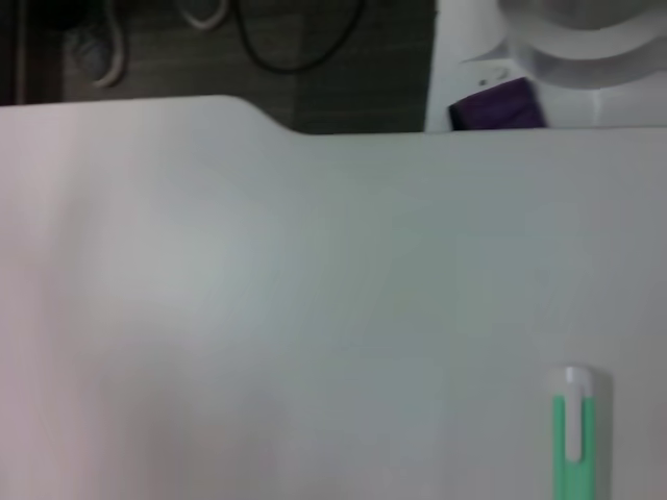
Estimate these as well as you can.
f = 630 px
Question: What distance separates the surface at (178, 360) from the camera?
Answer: about 34.9 centimetres

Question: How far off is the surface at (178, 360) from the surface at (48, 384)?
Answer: about 9.3 centimetres

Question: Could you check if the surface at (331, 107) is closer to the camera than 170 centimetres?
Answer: yes

